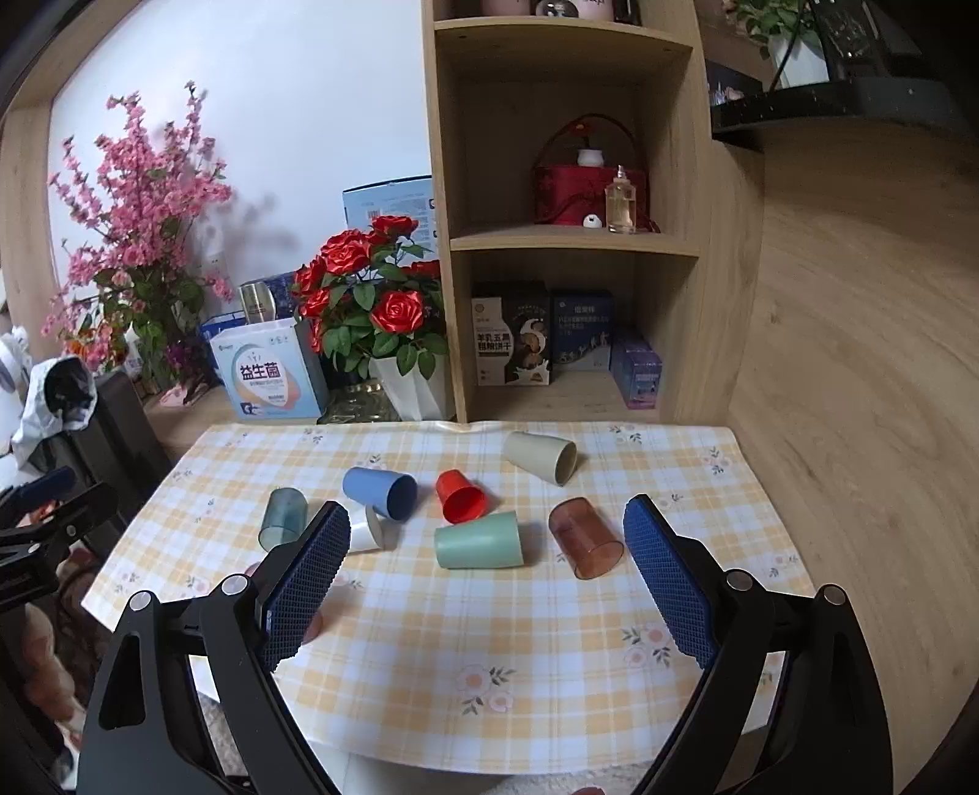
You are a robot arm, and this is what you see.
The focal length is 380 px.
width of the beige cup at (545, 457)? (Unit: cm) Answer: 6.2 centimeters
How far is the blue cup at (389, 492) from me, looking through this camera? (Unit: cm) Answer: 50.4 centimeters
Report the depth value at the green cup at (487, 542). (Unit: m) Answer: 0.434 meters
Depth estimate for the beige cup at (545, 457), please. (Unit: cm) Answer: 56.5 centimeters
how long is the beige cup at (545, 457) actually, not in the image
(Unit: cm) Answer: 12.2 centimeters
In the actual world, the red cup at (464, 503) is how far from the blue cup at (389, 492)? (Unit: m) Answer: 0.109 meters
